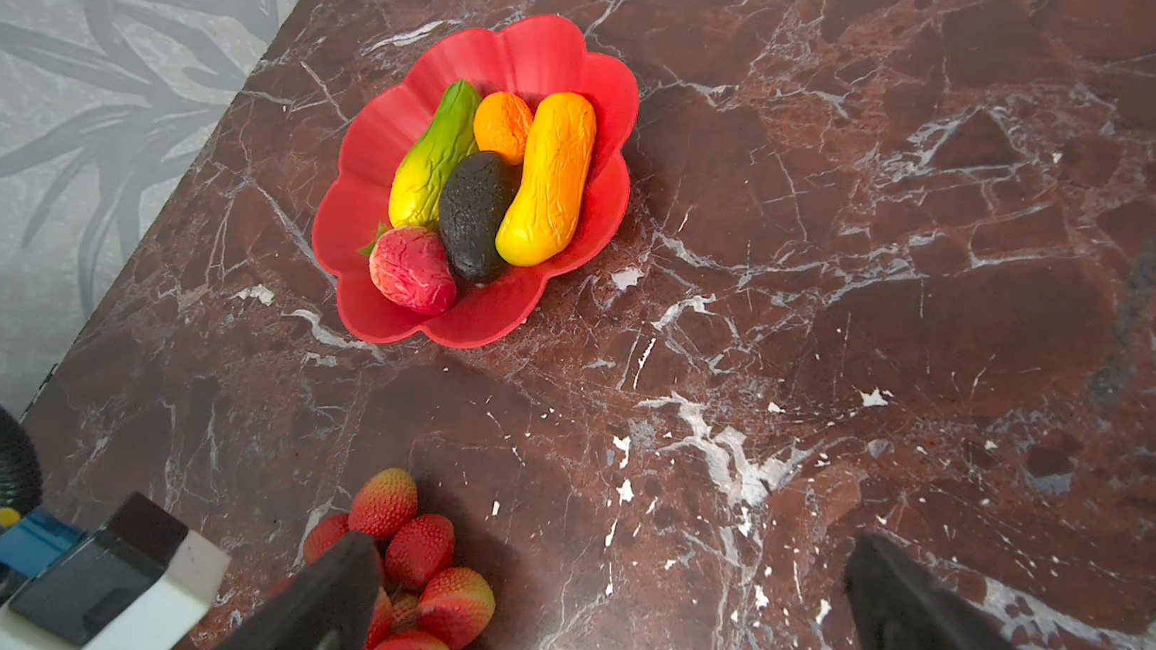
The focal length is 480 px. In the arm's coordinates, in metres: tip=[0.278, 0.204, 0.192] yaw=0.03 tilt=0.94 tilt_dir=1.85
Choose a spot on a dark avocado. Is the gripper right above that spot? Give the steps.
Dark avocado: at (485, 180)
Where the gripper would land: (715, 531)
Offset right in the image ≈ -0.130 m
Offset up in the image ≈ 0.207 m
Image right, in the arm's axes = (cos(yaw), sin(yaw)) = (cos(0.03), sin(0.03)) = (1.000, 0.030)
Image up, in the arm's axes = (-sin(yaw), cos(yaw)) = (-0.030, 1.000)
Move = offset right * image right + offset up * image up = -0.130 * (1.000, 0.030) + 0.207 * (-0.030, 1.000) = (-0.136, 0.203) m
Target = tip + move = (0.278, 0.204) + (-0.136, 0.203) = (0.142, 0.407) m
Length of the move = sqrt((-0.136)^2 + 0.203^2) = 0.244 m
Lined up (within 0.02 m)? 0.244 >= 0.02, so no
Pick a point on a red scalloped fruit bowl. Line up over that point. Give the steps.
Red scalloped fruit bowl: at (533, 59)
Where the gripper would land: (715, 531)
Offset right in the image ≈ -0.104 m
Offset up in the image ≈ 0.313 m
Image right, in the arm's axes = (cos(yaw), sin(yaw)) = (cos(0.03), sin(0.03)) = (1.000, 0.030)
Image up, in the arm's axes = (-sin(yaw), cos(yaw)) = (-0.030, 1.000)
Move = offset right * image right + offset up * image up = -0.104 * (1.000, 0.030) + 0.313 * (-0.030, 1.000) = (-0.113, 0.310) m
Target = tip + move = (0.278, 0.204) + (-0.113, 0.310) = (0.165, 0.514) m
Length of the move = sqrt((-0.113)^2 + 0.310^2) = 0.330 m
Lined up before the move (within 0.02 m)? 0.330 >= 0.02, so no
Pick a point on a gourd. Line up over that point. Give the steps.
Gourd: at (537, 230)
Where the gripper would land: (715, 531)
Offset right in the image ≈ -0.092 m
Offset up in the image ≈ 0.166 m
Image right, in the arm's axes = (cos(yaw), sin(yaw)) = (cos(0.03), sin(0.03)) = (1.000, 0.030)
Image up, in the arm's axes = (-sin(yaw), cos(yaw)) = (-0.030, 1.000)
Move = offset right * image right + offset up * image up = -0.092 * (1.000, 0.030) + 0.166 * (-0.030, 1.000) = (-0.097, 0.163) m
Target = tip + move = (0.278, 0.204) + (-0.097, 0.163) = (0.181, 0.367) m
Length of the move = sqrt((-0.097)^2 + 0.163^2) = 0.190 m
Lined up before the move (within 0.02 m)? 0.190 >= 0.02, so no
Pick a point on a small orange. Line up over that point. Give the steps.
Small orange: at (504, 114)
Where the gripper would land: (715, 531)
Offset right in the image ≈ -0.119 m
Offset up in the image ≈ 0.259 m
Image right, in the arm's axes = (cos(yaw), sin(yaw)) = (cos(0.03), sin(0.03)) = (1.000, 0.030)
Image up, in the arm's axes = (-sin(yaw), cos(yaw)) = (-0.030, 1.000)
Move = offset right * image right + offset up * image up = -0.119 * (1.000, 0.030) + 0.259 * (-0.030, 1.000) = (-0.127, 0.255) m
Target = tip + move = (0.278, 0.204) + (-0.127, 0.255) = (0.151, 0.459) m
Length of the move = sqrt((-0.127)^2 + 0.255^2) = 0.285 m
Lined up before the move (within 0.02 m)? 0.285 >= 0.02, so no
